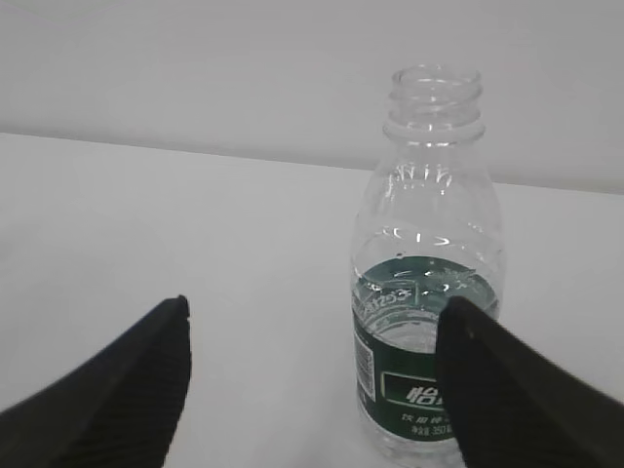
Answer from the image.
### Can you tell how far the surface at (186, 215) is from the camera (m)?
Its depth is about 0.442 meters.

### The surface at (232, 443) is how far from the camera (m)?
The depth is 0.242 meters.

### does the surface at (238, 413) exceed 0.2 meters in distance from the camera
Yes.

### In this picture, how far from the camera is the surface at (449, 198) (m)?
That's 0.432 meters.

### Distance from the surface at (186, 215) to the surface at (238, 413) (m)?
Around 0.228 meters.

